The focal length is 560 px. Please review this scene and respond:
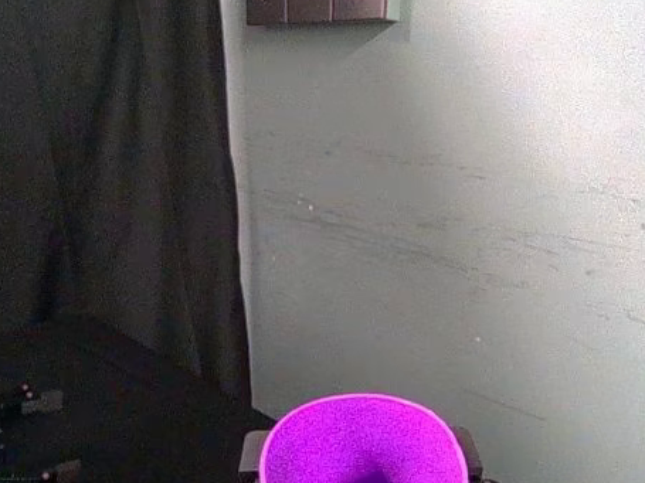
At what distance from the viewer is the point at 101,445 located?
2.036 ft

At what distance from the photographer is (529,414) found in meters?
0.775

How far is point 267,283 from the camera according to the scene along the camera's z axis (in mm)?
1053

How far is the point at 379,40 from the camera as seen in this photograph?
2.604ft

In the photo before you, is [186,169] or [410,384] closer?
[410,384]

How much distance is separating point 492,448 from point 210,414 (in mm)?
429

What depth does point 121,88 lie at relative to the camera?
0.897 metres

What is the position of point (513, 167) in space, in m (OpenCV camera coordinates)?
(0.244, -0.094, 0.713)

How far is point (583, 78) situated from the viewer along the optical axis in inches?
25.18

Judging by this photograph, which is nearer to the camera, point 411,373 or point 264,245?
point 411,373

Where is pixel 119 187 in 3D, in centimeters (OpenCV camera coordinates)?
(-34.2, -9.1, 93.8)

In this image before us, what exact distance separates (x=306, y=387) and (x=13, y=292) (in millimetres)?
531

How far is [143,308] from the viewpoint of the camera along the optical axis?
1005mm

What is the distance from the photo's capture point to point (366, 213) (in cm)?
87.2

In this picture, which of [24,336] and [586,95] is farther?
[24,336]

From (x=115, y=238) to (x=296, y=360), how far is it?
1.298 feet

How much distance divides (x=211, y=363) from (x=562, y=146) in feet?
2.378

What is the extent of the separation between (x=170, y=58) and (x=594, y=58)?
2.077 ft

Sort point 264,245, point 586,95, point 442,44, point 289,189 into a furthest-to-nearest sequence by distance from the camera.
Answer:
point 264,245 → point 289,189 → point 442,44 → point 586,95

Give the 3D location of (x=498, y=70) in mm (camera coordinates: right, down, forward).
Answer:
(219, -214, 698)

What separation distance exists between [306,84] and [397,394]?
52.5 cm

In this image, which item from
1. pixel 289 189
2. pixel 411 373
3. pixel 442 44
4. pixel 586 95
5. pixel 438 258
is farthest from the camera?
pixel 289 189

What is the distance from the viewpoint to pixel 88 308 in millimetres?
954
